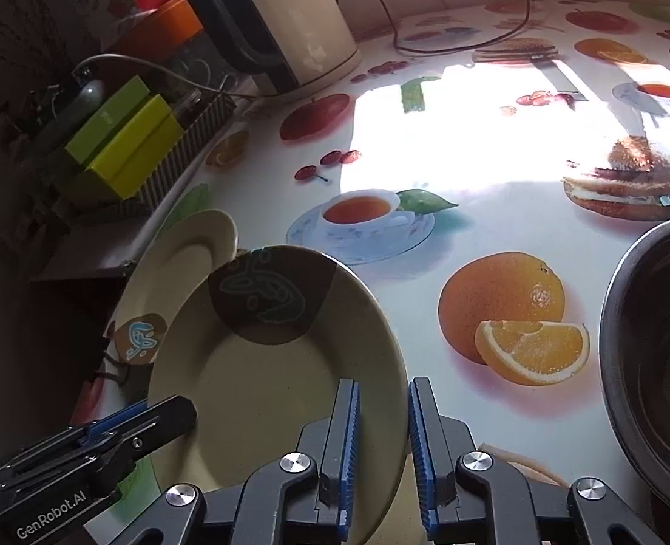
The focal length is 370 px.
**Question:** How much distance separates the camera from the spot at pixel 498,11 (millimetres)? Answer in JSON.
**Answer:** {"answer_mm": 397}

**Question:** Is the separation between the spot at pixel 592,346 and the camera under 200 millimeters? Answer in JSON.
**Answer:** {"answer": true}

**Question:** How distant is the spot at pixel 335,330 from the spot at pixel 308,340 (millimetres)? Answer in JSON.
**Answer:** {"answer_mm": 16}

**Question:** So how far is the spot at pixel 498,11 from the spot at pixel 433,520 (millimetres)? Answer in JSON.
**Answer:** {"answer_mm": 577}

